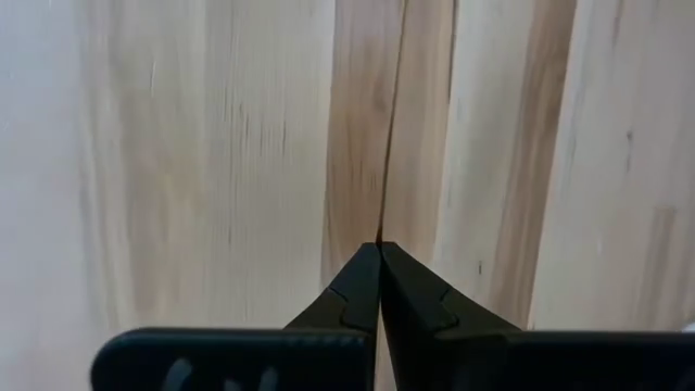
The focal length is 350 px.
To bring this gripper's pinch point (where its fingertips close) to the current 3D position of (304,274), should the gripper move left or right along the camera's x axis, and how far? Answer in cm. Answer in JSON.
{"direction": "left", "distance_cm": 2.8}

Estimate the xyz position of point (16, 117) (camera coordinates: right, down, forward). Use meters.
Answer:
(-0.115, -0.028, 0.120)

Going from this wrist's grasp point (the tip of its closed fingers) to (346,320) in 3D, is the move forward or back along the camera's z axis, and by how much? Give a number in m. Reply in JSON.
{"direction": "back", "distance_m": 0.049}

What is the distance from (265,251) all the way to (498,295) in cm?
9.6

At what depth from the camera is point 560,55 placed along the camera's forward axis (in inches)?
5.05

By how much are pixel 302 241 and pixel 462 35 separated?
9.5cm

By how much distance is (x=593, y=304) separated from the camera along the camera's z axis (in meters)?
0.15

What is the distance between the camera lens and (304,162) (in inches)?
5.09

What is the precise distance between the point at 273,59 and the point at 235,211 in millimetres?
56

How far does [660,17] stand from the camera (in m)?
0.13

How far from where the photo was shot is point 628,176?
138 millimetres

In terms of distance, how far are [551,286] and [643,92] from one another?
82 mm

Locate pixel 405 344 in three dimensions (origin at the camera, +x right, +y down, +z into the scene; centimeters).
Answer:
(1.2, 3.1, 7.5)

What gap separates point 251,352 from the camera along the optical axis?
0.03 metres

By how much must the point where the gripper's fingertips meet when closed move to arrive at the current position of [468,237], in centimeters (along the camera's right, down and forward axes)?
(3.7, -0.4, 2.9)

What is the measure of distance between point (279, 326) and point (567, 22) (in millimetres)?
157

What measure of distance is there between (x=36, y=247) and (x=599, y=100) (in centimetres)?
21.8

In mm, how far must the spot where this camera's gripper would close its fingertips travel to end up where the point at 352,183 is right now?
35

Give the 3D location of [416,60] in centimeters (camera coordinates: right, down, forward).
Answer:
(2.4, -4.9, 12.5)

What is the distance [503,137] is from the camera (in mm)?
132

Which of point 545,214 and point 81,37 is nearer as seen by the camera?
point 81,37

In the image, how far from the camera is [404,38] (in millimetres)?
124

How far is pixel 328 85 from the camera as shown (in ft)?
0.41
